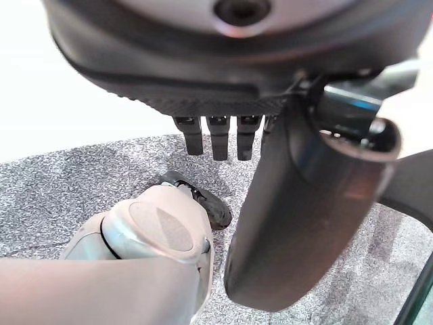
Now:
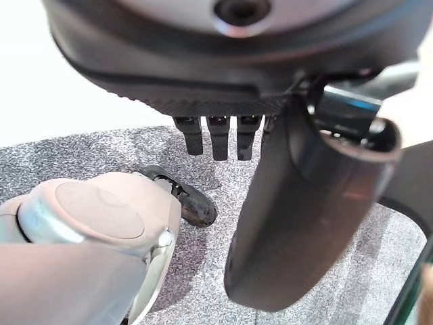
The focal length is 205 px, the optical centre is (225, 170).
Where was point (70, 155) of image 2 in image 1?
[96, 162]
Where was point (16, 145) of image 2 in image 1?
[47, 153]
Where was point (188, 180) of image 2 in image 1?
[204, 185]
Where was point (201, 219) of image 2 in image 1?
[217, 222]
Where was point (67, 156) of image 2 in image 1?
[94, 163]
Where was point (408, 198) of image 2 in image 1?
[419, 203]
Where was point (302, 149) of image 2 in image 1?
on the gripper
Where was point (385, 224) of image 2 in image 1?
[396, 228]
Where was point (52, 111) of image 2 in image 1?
[80, 121]
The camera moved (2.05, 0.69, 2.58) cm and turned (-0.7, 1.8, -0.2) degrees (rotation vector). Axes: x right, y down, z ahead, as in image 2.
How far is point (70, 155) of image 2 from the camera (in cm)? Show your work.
Match in image 1: (96, 162)
Lens distortion: small
With the camera's turn undone = (96, 162) rotated by (0.7, -1.8, 0.2) degrees = (87, 159)
Shift in x = 87 - 70 = 17 px
Pixels from centre = 87 - 225 = -138 px
Depth = (focal length * move right - pixels from centre * move ahead) / shift = (205 * 2.05 - (-138) * 2.58) / 17 = (420.25 - (-356.04)) / 17 = 776.29 / 17 = 45.7 cm
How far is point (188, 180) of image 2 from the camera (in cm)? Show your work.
Match in image 1: (204, 185)
Lens distortion: small
With the camera's turn undone = (204, 185) rotated by (0.7, -1.8, 0.2) degrees = (197, 182)
Shift in x = 197 - 188 = 9 px, too small to triangulate
Estimated depth: about 51.0 cm
